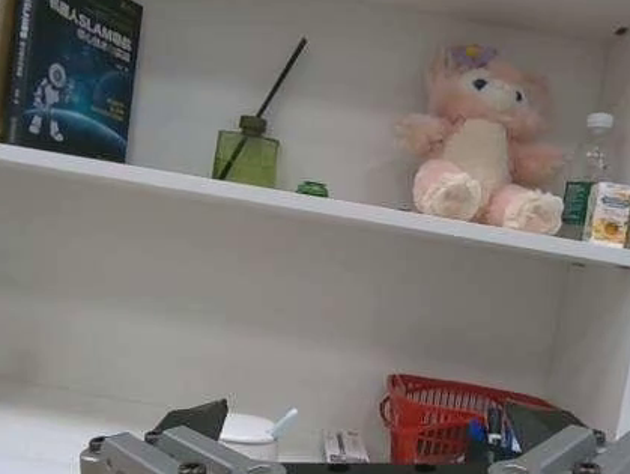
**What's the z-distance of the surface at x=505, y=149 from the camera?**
77.2 cm

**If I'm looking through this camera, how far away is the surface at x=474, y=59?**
80.4 cm

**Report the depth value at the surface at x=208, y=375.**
87.8 cm

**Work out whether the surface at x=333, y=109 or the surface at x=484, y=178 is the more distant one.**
The surface at x=333, y=109

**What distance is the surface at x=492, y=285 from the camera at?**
86.6 cm

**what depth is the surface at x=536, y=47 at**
86.8 cm

